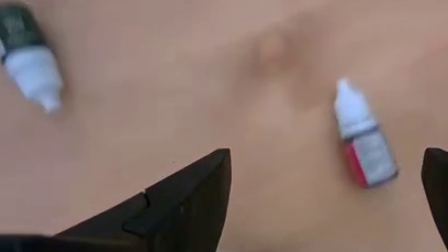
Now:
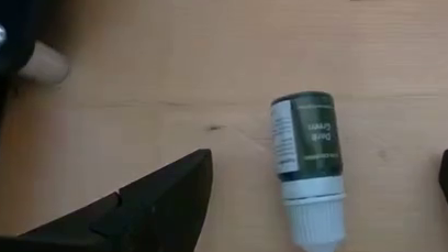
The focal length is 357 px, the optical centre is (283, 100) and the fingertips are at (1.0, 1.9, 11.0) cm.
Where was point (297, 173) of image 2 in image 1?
[6, 55]
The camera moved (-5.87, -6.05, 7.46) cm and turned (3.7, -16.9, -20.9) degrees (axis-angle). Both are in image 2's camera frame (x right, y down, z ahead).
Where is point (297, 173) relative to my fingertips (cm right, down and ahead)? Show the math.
In image 1: (6, 55)
Lens distortion: small
Without the rotation = (6, 55) rotated by (-3.7, 16.9, 20.9) degrees = (170, 19)
Shift in y = 19 - 173 = -154 px
Pixels from centre = 19 - 100 = -81 px
Depth = (focal length * move down - pixels from centre * move ahead) / shift = (357 * (-6.05) - (-81) * 7.46) / (-154) = (-2159.85 - (-604.26)) / (-154) = -1555.59 / (-154) = 10.1 cm
Right of the camera = (x - centre x) * depth / focal length = (297 - 283) * 10.1 / 357 = 0.4 cm
Down from the camera = (y - centre y) * depth / focal length = (173 - 100) * 10.1 / 357 = 2.1 cm
From the fingertips = (right, down, depth) - fingertips = (0.4, 2.1, 10.1) - (1.0, 1.9, 11.0) = (-0.6, 0.2, -0.9) cm
Between the fingers? yes
